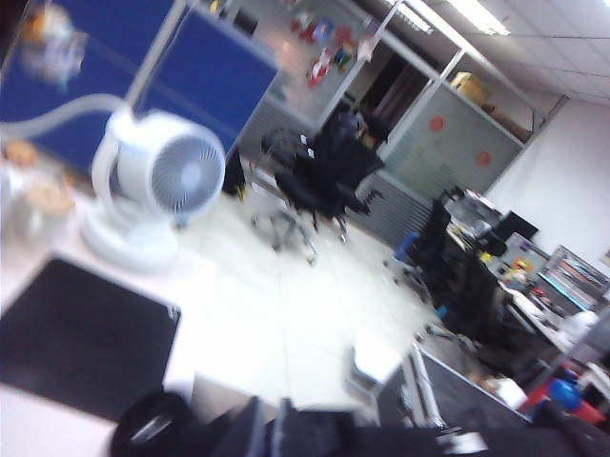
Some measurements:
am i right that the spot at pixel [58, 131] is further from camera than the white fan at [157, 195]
yes
